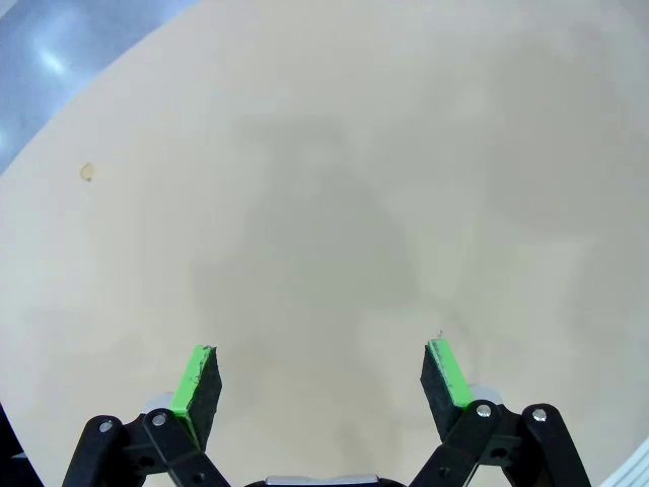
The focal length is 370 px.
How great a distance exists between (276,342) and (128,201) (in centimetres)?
17.0

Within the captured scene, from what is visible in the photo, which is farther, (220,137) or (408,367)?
(220,137)

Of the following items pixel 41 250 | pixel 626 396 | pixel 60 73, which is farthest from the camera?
pixel 60 73

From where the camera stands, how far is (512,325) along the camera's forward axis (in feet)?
0.784

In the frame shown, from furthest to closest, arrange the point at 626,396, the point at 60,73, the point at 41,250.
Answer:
the point at 60,73 → the point at 41,250 → the point at 626,396

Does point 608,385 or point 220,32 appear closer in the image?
point 608,385

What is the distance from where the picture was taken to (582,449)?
0.718 feet

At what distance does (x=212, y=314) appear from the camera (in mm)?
260

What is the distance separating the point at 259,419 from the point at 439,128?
10.07 inches

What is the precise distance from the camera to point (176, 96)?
11.24 inches

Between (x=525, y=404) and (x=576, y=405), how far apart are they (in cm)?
5.0

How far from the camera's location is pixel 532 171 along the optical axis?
0.820ft

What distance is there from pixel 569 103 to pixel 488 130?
0.305 ft

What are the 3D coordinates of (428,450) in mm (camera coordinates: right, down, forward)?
(77, 148, 235)

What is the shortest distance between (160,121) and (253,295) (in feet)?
0.563

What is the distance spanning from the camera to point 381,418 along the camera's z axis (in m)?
0.240

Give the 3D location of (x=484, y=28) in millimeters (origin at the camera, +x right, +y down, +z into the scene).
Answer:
(145, -199, 268)

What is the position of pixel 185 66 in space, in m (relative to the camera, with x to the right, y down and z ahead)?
(-0.126, -0.166, 0.289)

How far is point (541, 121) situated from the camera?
0.254m

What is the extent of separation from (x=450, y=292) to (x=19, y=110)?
1993 millimetres

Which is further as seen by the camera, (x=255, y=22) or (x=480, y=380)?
(x=255, y=22)

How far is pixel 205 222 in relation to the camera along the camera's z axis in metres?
0.268

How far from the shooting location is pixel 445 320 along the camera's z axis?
24.4 centimetres
